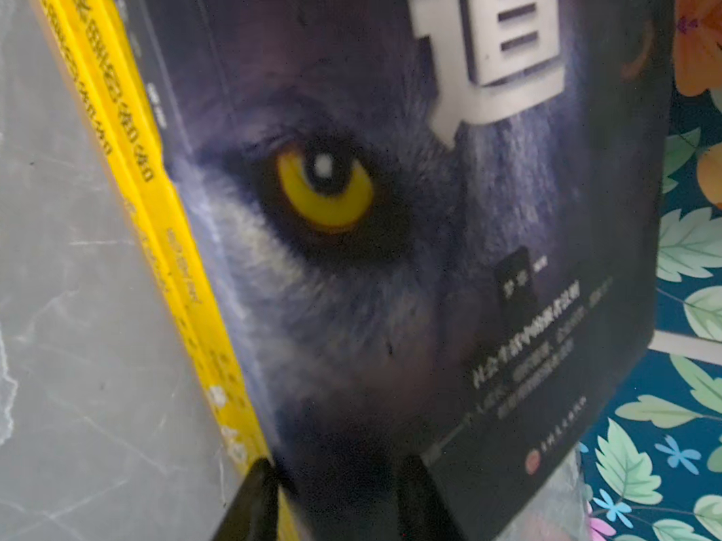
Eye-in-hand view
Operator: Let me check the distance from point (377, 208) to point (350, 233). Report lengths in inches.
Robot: 0.3 in.
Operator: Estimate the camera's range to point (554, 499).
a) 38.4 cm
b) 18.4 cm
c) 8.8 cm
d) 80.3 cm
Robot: a)
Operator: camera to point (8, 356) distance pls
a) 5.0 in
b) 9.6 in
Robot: a)
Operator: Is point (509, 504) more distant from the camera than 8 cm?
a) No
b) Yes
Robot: b)
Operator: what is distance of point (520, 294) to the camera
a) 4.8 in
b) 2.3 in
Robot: a)
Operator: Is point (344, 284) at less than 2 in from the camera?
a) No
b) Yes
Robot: a)
